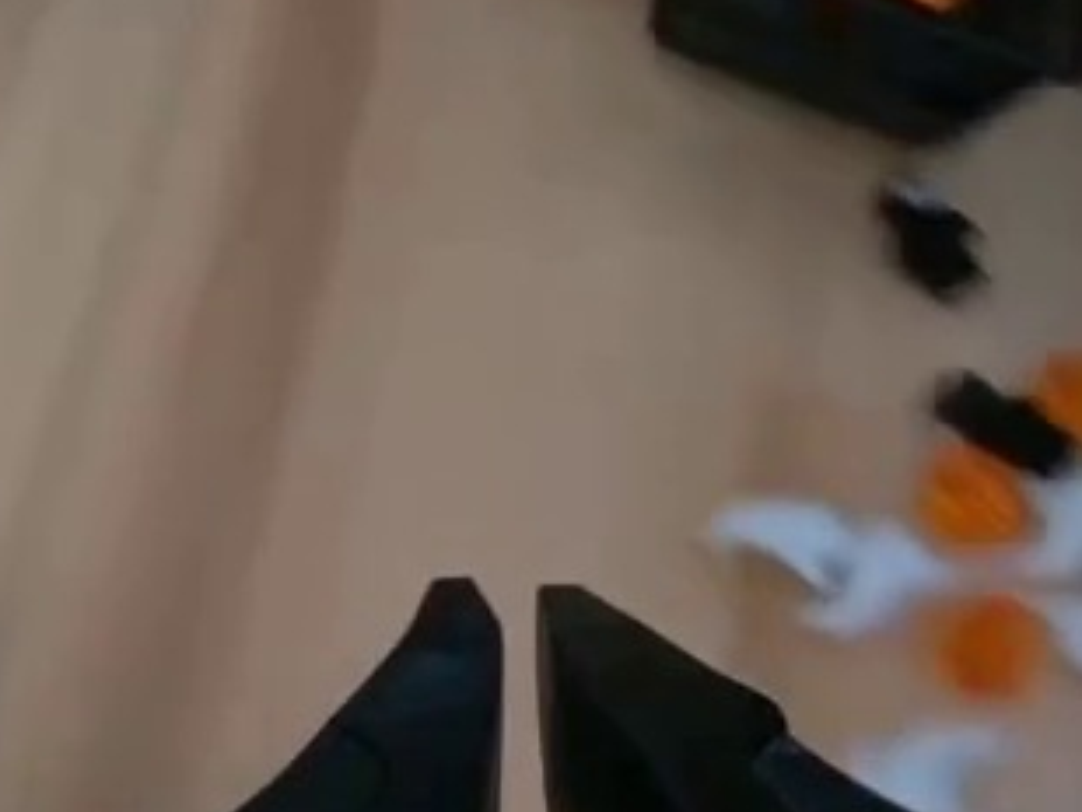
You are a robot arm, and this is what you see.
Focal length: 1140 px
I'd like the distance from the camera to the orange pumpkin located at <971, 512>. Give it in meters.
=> 0.266 m.
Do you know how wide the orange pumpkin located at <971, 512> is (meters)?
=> 0.024 m.
